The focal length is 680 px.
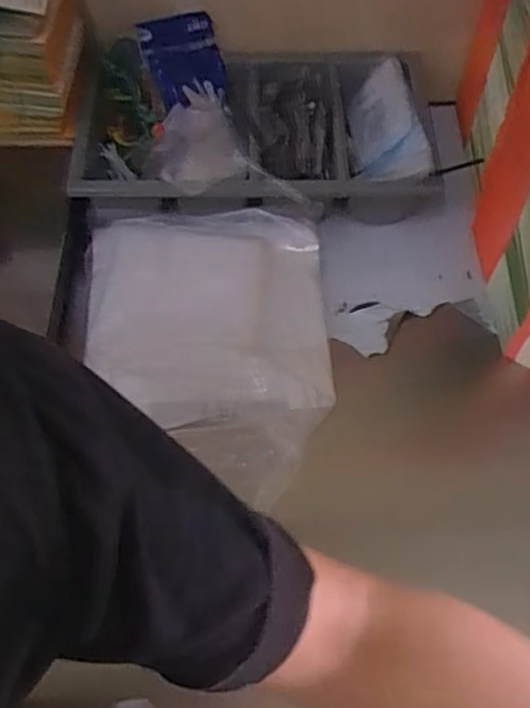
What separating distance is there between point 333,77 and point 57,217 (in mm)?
433

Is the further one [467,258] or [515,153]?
[467,258]

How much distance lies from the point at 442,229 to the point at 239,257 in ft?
0.944

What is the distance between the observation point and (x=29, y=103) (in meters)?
0.922

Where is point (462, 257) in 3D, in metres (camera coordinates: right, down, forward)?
(0.271, -0.131, 0.945)

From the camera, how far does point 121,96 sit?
1.001 m

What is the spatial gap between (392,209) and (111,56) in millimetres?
450

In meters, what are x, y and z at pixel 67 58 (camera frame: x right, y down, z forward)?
(-0.282, -0.420, 0.986)

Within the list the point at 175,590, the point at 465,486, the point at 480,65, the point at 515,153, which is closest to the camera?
the point at 175,590

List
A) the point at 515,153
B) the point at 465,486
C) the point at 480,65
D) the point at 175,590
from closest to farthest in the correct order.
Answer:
1. the point at 175,590
2. the point at 515,153
3. the point at 465,486
4. the point at 480,65

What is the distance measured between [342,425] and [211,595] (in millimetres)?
759

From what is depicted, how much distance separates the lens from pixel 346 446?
1030mm

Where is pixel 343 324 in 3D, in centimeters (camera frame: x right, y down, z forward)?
(10.5, -3.9, 90.6)

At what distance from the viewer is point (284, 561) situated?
30.7cm

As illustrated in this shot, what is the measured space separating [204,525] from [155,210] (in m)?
0.717

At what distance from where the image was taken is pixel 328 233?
3.241ft

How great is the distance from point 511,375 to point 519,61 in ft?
1.277

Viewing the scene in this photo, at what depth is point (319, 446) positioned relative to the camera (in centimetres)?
104.0

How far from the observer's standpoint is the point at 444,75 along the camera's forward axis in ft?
3.510

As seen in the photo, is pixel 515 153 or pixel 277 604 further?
pixel 515 153

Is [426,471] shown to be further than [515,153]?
Yes

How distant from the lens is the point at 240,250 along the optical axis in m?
0.912

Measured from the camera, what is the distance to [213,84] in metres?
1.043
